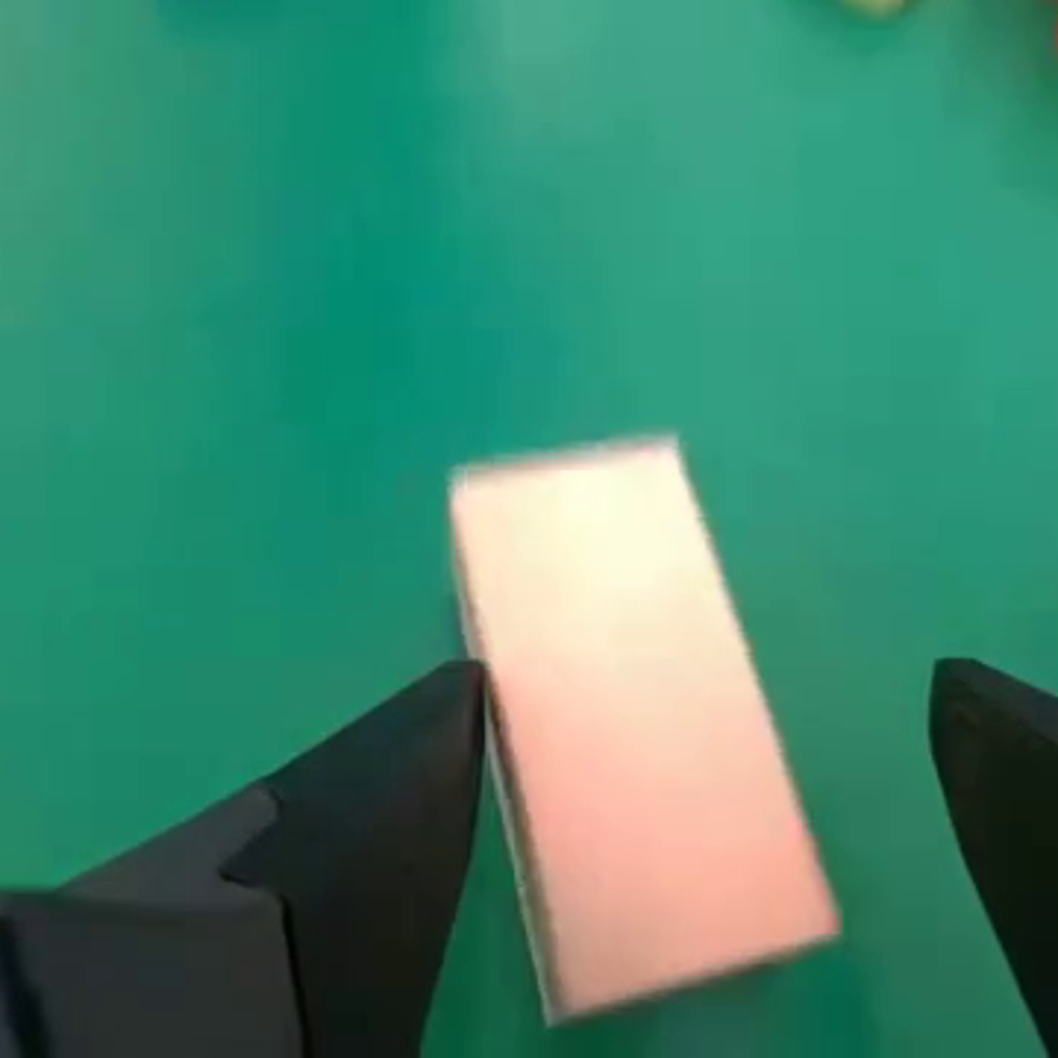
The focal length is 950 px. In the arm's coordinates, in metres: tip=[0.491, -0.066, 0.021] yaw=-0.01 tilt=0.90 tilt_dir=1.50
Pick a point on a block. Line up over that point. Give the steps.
Block: pixel (639, 706)
Spot straight below the gripper: (701, 697)
Offset right in the image: about -0.009 m
Offset up in the image: about -0.005 m
Image right, in the arm's axes = (cos(yaw), sin(yaw)) = (cos(-0.01), sin(-0.01)) = (1.000, -0.010)
Image up, in the arm's axes = (-sin(yaw), cos(yaw)) = (0.010, 1.000)
Move = offset right * image right + offset up * image up = -0.009 * (1.000, -0.010) + (-0.005) * (0.010, 1.000) = (-0.009, -0.005) m
New position = tip + move = (0.491, -0.066) + (-0.009, -0.005) = (0.482, -0.071) m
Distance to move = sqrt((-0.009)^2 + (-0.005)^2) = 0.010 m
Lined up before the move (within 0.02 m)? 0.010 < 0.02, so yes
